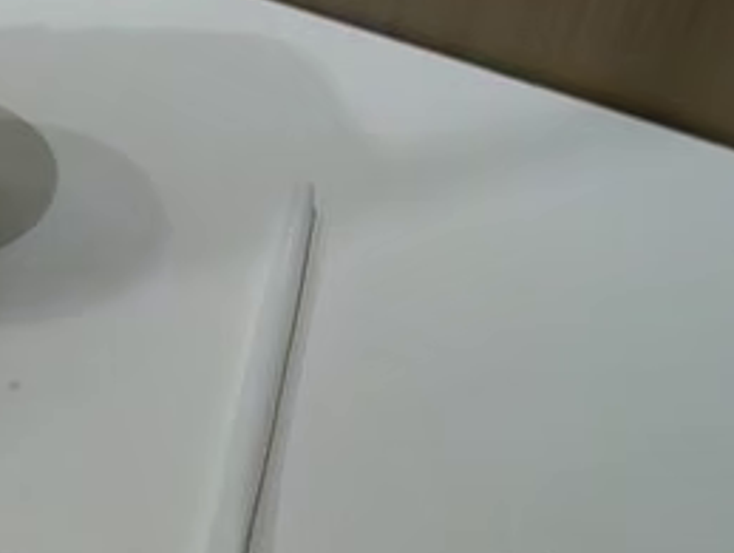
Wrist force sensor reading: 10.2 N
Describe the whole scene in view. A pale, smooth surface fills most of the view, with a long, thin, whitish strip or tube-like object lying on it and running off the bottom edge. Part of a rounded grey shape shows at the left edge, with soft shadows around it. A brown area lies beyond the surface at the top right.
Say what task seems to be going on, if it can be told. The task isn't clear, as nothing is seen being gripped or moved.
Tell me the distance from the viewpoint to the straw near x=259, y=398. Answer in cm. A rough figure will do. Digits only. 27
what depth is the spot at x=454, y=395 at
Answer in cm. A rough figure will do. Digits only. 29
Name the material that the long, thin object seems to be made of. It looks like pale or translucent plastic.
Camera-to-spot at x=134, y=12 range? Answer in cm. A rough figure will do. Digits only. 41
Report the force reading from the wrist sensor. 10.2 N
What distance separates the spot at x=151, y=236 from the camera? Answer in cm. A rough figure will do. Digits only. 31
